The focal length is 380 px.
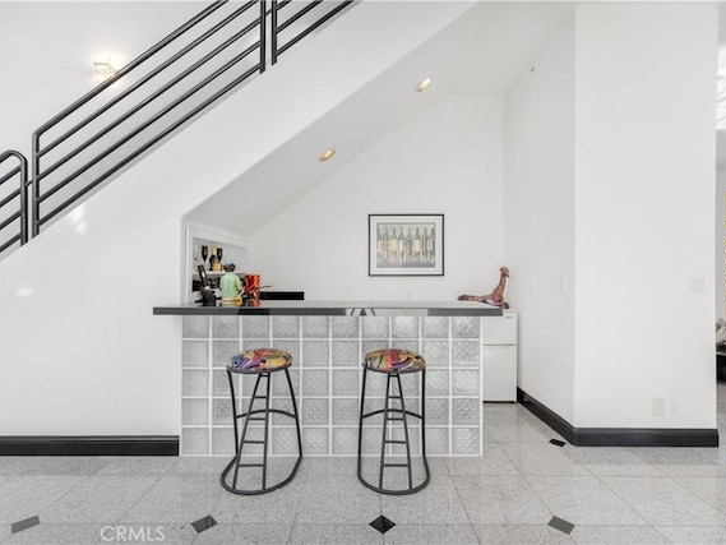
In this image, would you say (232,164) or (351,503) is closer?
(351,503)

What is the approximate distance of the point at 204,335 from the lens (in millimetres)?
2616

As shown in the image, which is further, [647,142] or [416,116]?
[416,116]

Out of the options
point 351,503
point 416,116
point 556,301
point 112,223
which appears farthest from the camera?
point 416,116

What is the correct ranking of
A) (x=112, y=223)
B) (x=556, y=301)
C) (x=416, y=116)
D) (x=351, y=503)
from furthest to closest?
(x=416, y=116) → (x=556, y=301) → (x=112, y=223) → (x=351, y=503)

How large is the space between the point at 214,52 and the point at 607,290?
3317 mm

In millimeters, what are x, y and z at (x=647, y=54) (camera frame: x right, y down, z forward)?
(2087, -1603, 2830)

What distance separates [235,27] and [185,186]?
6.88 ft

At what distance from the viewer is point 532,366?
11.9 ft

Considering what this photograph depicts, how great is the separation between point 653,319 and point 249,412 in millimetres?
2935

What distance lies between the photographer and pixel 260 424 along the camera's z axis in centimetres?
265

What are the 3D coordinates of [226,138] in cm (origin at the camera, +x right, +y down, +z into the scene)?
(-95, -93, 263)

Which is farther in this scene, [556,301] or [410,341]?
[556,301]

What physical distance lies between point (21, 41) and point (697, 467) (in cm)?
644

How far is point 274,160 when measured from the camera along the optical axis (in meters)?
2.81

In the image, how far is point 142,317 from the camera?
2.58m

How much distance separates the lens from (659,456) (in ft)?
8.82

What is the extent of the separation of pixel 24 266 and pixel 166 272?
96cm

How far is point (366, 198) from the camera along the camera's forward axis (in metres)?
4.43

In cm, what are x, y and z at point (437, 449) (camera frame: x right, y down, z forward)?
(51, 123, 265)

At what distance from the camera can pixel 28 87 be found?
11.4 feet

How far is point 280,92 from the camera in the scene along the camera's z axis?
265 cm

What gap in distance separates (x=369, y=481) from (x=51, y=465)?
208 cm
